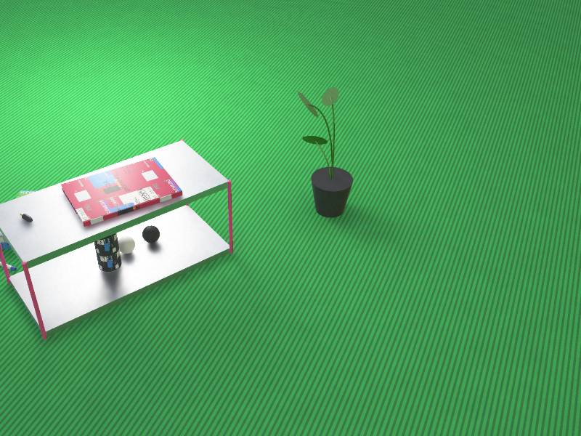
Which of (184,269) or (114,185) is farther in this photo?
(184,269)

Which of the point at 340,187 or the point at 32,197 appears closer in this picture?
the point at 32,197

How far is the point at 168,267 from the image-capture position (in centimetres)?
165.4

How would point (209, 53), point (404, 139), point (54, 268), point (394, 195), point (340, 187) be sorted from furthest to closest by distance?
point (209, 53) > point (404, 139) > point (394, 195) > point (340, 187) > point (54, 268)

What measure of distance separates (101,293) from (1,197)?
0.51 metres

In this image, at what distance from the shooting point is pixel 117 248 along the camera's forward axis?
161.1 cm

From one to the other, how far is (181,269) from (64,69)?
1.16 m

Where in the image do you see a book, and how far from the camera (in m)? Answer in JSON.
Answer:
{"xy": [120, 191], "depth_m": 1.531}

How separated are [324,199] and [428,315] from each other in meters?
0.41

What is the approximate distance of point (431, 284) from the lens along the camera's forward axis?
1660mm

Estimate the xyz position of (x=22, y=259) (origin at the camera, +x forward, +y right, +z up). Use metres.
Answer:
(1.371, -0.522, -0.080)

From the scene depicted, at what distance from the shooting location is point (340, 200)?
1808mm

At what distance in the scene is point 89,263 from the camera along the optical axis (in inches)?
65.30

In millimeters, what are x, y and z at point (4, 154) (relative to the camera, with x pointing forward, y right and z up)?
(2035, -827, 184)

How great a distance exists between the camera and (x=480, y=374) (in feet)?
4.77

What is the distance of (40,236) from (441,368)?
34.18 inches

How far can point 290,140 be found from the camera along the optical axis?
7.007ft

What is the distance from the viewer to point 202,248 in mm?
1710
